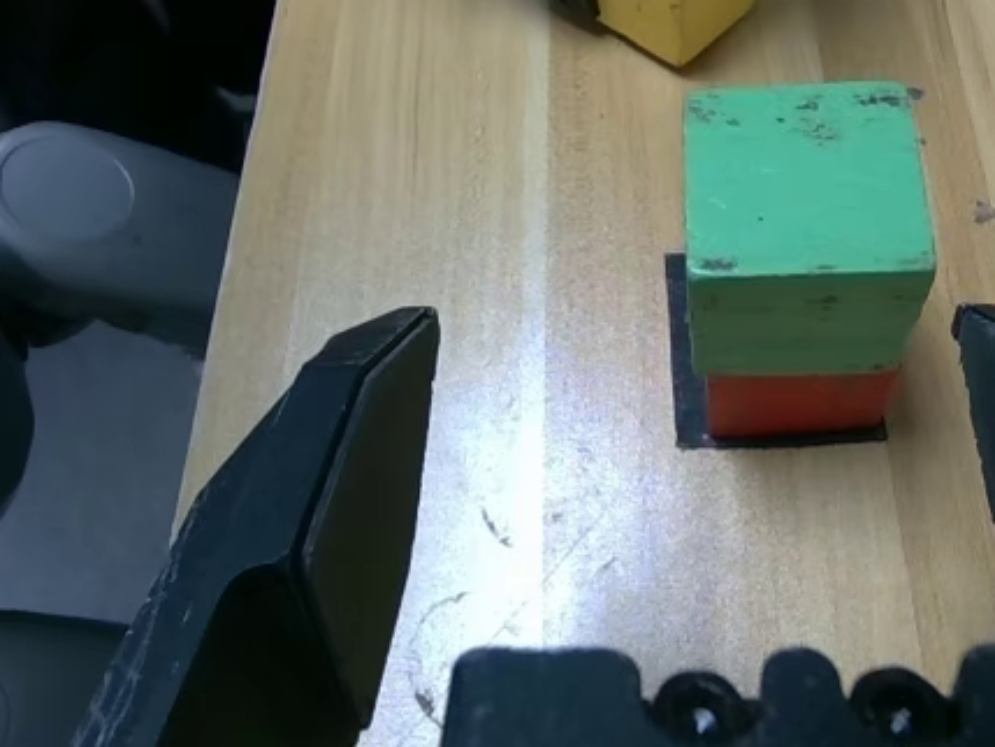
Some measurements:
> Could you tell me whether the green block at (x=808, y=205) would fit into a gap 77 mm wide?
(A) No
(B) Yes
B
> Of the green block at (x=808, y=205) and the red block at (x=829, y=402), which one is farther from the camera?
(A) the red block
(B) the green block
A
